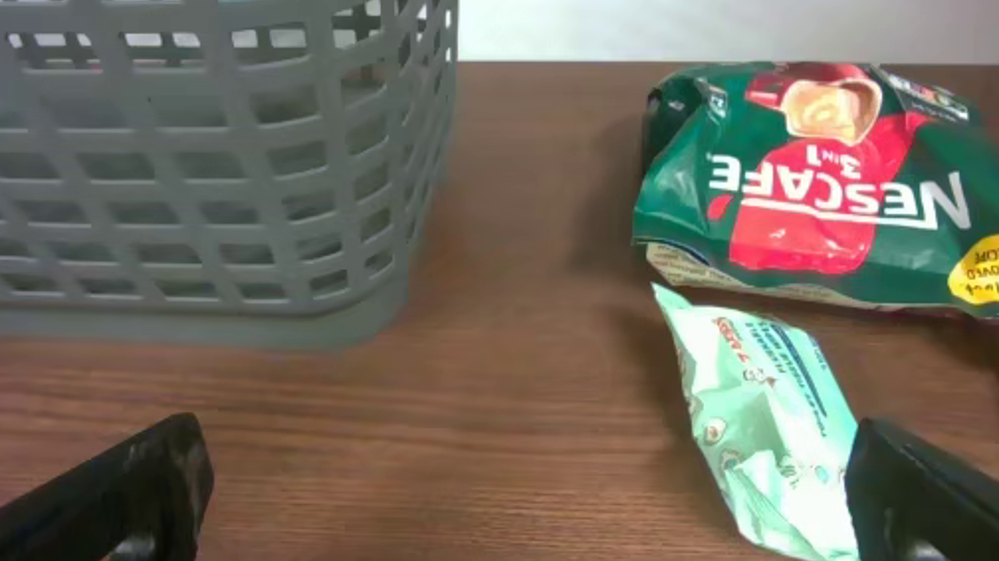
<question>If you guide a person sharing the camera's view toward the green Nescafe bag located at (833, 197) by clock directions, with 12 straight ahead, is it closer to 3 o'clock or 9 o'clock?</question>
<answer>3 o'clock</answer>
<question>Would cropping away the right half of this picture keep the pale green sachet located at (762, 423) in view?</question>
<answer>no</answer>
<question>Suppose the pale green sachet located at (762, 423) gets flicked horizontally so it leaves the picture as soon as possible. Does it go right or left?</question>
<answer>right</answer>
